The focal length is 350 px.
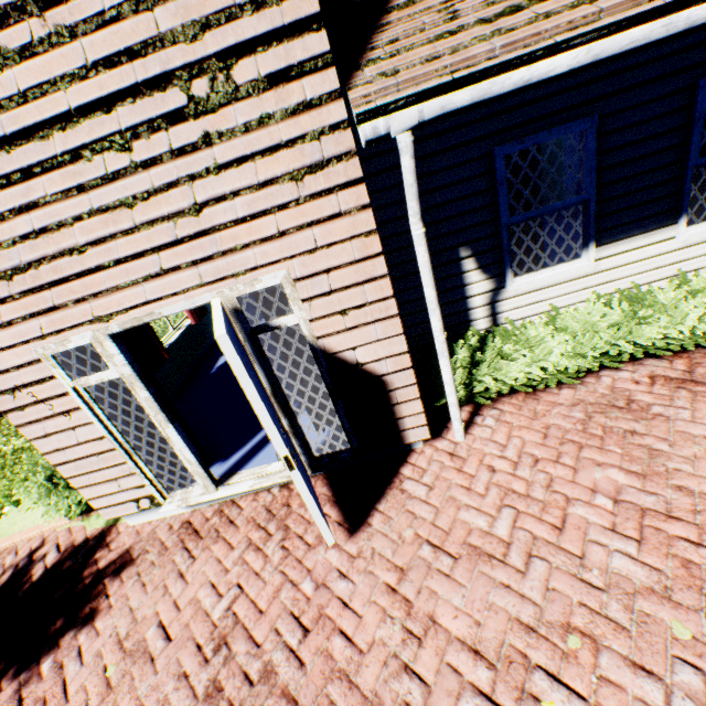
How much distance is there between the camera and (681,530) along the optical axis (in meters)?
2.65

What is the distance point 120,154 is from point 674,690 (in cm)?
492

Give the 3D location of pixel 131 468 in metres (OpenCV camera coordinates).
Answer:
(-2.52, 1.31, 4.02)

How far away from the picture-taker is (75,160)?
8.51 ft

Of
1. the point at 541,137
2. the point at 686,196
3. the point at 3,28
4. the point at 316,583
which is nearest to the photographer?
the point at 3,28

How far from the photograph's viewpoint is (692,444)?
3180 mm

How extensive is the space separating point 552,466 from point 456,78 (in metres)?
3.36

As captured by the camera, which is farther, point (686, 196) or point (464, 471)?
point (686, 196)

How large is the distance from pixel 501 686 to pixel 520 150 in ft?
15.8

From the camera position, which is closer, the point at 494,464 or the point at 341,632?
the point at 341,632

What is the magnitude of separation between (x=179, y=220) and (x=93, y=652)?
13.3ft

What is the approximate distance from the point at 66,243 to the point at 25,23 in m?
1.37

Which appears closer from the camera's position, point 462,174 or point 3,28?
point 3,28

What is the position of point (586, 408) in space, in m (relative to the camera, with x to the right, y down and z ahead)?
(2.57, 0.61, 3.88)

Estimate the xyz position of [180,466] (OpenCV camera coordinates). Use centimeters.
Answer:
(-222, 145, 454)

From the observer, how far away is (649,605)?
2348 mm

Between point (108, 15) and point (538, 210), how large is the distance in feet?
13.2

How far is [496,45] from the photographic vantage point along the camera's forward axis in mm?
2371

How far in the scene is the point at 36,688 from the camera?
126 inches

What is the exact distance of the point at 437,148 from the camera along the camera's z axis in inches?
144

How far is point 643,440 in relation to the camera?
335cm

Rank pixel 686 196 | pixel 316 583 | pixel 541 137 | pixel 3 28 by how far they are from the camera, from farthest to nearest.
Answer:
pixel 686 196 → pixel 541 137 → pixel 316 583 → pixel 3 28

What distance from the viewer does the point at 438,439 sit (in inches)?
164
